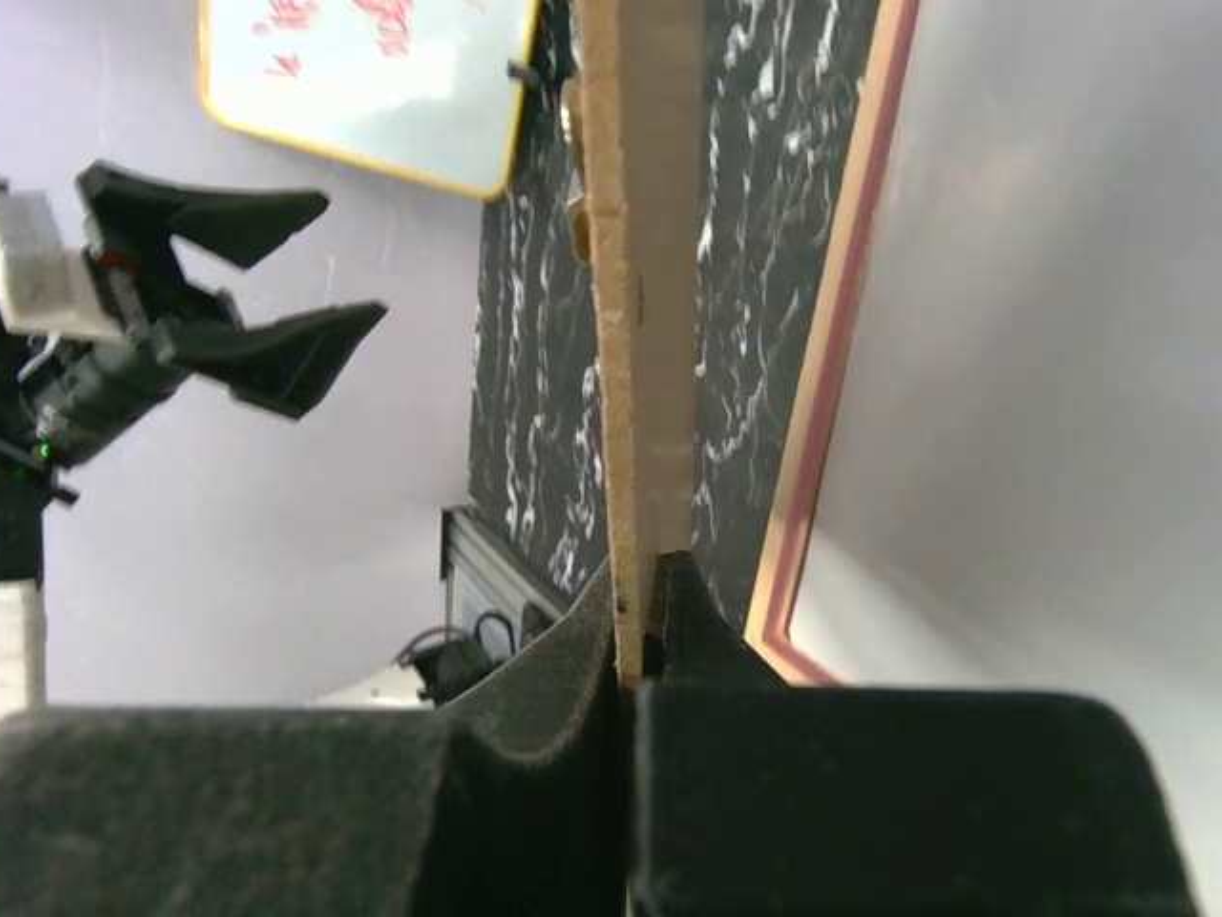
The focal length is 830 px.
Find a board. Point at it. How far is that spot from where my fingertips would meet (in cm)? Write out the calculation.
Where the fingertips would meet: at (648, 565), depth ≈ 14.9 cm
Board: at (367, 81), depth ≈ 72.3 cm
Forward = object depth - fingertip depth = 72.3 - 14.9 = 57.4 cm
Right of the fingertips ≈ -27.8 cm
Down from the fingertips ≈ -35.7 cm
Straight-line distance = √(forward² + right² + down²) = √(57.4² + (-27.8)² + (-35.7)²) = 73.1 cm
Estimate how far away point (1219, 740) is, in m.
0.34
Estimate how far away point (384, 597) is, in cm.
100.5
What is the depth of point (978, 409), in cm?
41.4
